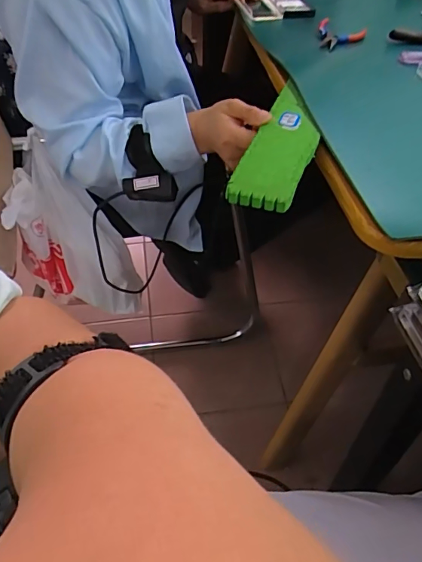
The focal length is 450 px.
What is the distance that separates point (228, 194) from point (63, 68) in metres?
0.32

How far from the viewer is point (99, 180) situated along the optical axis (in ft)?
2.18

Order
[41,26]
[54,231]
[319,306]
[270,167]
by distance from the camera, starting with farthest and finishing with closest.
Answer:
1. [319,306]
2. [54,231]
3. [41,26]
4. [270,167]

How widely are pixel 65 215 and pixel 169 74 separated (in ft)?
1.01

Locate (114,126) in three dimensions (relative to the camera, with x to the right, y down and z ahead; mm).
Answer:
(-138, -223, 646)

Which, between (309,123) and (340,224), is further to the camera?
(340,224)

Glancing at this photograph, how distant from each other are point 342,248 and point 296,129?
2.394ft

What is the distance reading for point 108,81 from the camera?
0.64 m

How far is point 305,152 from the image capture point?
45.2cm

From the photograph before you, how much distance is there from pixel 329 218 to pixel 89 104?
69.3 centimetres

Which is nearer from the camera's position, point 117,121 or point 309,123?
point 309,123

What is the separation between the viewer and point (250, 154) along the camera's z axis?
45.6cm

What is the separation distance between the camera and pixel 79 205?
79.2 cm

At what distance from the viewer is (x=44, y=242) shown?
801mm

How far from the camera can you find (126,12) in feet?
2.05

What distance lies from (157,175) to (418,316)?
38.8cm

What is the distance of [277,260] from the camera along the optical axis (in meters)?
1.26

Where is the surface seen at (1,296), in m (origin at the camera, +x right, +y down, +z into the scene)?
(-0.115, 0.008, 0.247)

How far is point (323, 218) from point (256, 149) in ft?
2.33

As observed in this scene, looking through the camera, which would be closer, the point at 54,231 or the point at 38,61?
the point at 38,61

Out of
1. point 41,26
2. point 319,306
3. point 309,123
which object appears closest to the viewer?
point 309,123

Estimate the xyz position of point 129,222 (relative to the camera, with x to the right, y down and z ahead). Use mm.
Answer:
(-172, -124, 954)

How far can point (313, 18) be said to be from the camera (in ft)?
2.51
